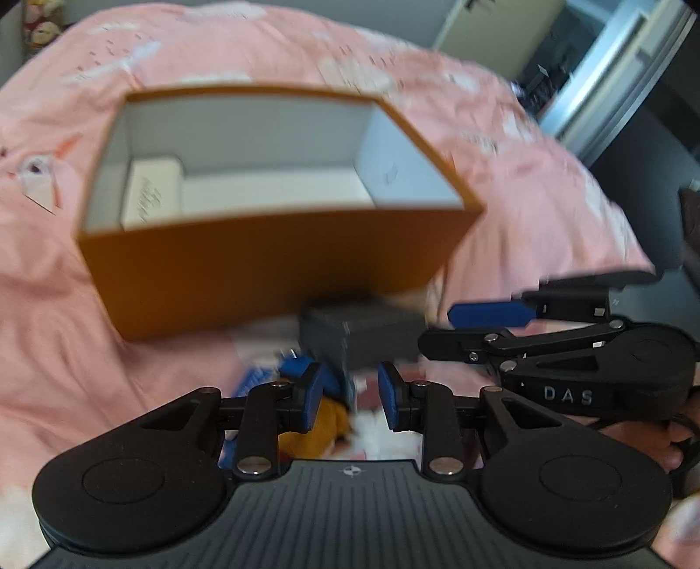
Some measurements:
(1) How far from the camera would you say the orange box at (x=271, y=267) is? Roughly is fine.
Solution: Around 20 cm
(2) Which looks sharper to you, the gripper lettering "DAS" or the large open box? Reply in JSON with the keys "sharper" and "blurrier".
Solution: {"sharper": "DAS lettering", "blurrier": "large open box"}
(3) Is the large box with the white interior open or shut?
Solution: The large box is open at the top.
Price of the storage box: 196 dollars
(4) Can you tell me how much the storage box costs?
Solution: The storage box costs 196 dollars.
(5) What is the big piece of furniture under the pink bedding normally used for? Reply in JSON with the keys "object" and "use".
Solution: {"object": "bed", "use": "sleeping or resting"}
